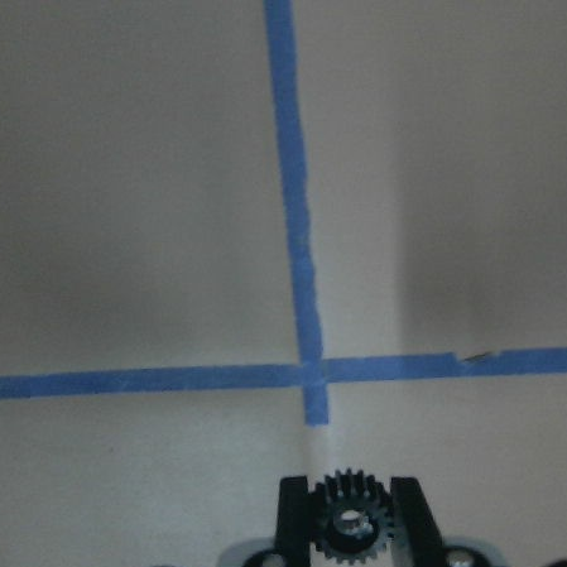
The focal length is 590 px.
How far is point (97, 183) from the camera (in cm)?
22.6
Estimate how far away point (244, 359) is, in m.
0.232
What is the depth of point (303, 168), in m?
0.215
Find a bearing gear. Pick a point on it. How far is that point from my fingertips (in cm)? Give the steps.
Where the fingertips would meet: at (348, 514), depth ≈ 16.0 cm
Bearing gear: at (351, 504), depth ≈ 14.3 cm
Ahead = object depth - fingertip depth = 14.3 - 16.0 = -1.7 cm
Right of the fingertips ≈ -0.1 cm
Down from the fingertips ≈ -0.8 cm
Distance = √(ahead² + right² + down²) = √((-1.7)² + (-0.1)² + (-0.8)²) = 1.9 cm
